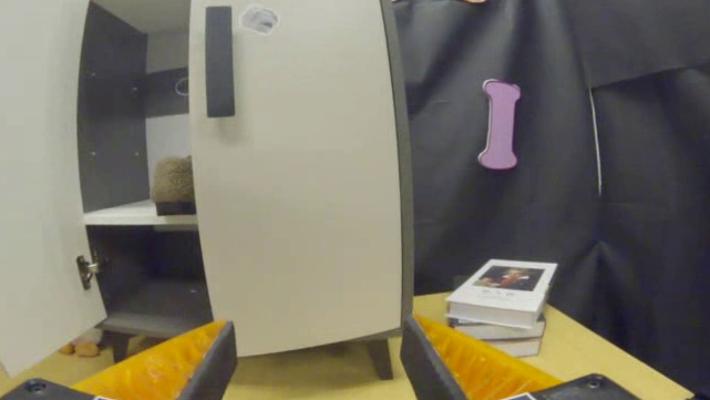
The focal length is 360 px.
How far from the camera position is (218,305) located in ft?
1.33

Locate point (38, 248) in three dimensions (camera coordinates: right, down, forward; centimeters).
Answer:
(-40.2, 7.9, 31.6)

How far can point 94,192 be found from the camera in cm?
47.2

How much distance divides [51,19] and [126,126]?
0.31m

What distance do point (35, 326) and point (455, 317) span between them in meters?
0.69

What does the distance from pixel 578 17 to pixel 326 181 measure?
109.1 centimetres

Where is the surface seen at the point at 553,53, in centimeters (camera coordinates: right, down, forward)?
(65.7, -51.3, 92.2)

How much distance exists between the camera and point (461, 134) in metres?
0.97

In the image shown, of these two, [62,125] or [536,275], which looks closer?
[62,125]

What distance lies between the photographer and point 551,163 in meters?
0.98

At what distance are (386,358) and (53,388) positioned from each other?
48.7 centimetres

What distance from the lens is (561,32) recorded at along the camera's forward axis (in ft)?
2.96

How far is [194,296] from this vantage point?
1.840 ft

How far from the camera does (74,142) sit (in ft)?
1.35

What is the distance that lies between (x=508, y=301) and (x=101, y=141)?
796 millimetres

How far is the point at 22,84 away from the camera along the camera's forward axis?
0.905ft

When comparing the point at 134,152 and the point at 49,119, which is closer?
the point at 49,119

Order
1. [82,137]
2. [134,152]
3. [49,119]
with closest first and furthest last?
1. [49,119]
2. [82,137]
3. [134,152]

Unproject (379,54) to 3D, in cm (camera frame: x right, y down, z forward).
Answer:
(3.7, -21.5, 43.1)

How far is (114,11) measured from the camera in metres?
0.48

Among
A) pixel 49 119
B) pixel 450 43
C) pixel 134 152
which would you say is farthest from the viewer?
pixel 450 43

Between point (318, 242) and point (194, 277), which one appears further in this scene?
point (194, 277)

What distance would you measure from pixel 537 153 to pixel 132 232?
3.578ft
